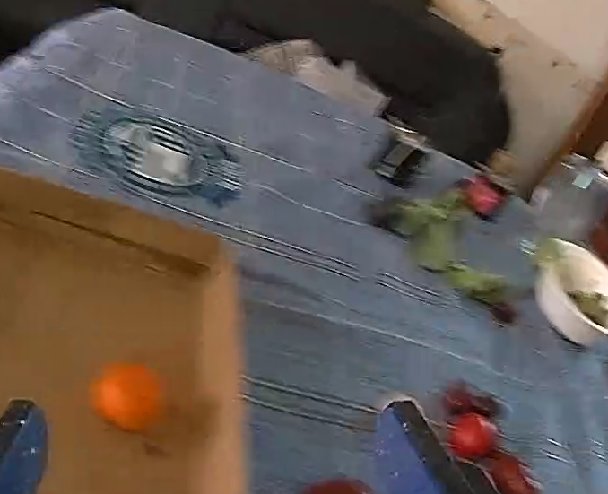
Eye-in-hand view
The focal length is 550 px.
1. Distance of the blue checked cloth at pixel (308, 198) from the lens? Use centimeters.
Estimated at 53.3 centimeters.
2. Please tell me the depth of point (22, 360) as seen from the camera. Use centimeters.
Roughly 25.2 centimeters from the viewpoint.
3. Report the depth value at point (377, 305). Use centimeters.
Maybe 45.1 centimeters.
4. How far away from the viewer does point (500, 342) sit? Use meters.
0.505 meters, roughly.
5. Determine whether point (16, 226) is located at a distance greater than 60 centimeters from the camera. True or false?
False.
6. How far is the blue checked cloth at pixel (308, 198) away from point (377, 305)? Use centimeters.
The distance is about 13.7 centimeters.
